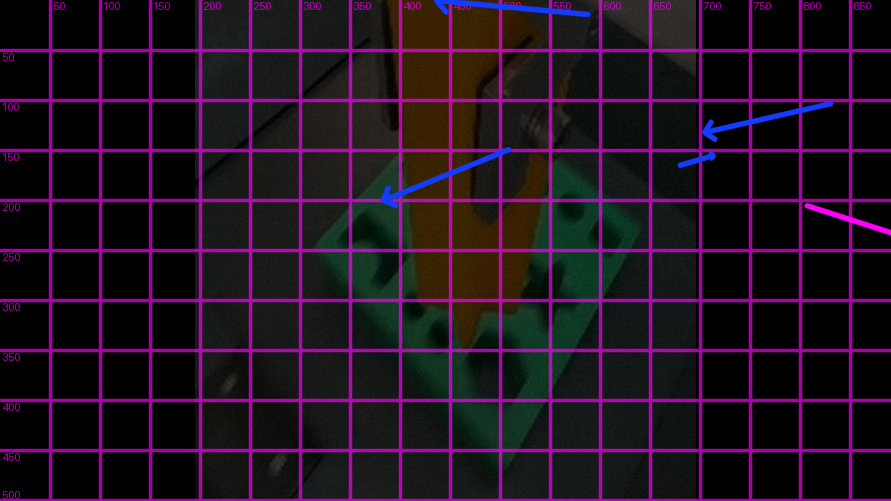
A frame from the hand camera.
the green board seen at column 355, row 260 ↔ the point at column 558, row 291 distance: 0.199 metres
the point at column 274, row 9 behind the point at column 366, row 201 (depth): 0.098 metres
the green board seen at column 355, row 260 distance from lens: 0.410 metres
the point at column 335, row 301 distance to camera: 0.446 metres
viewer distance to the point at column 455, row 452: 0.393 metres
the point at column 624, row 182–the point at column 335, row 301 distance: 0.352 metres
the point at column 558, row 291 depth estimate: 0.432 metres
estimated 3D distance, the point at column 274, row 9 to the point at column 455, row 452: 0.452 metres
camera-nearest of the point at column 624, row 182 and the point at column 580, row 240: the point at column 580, row 240
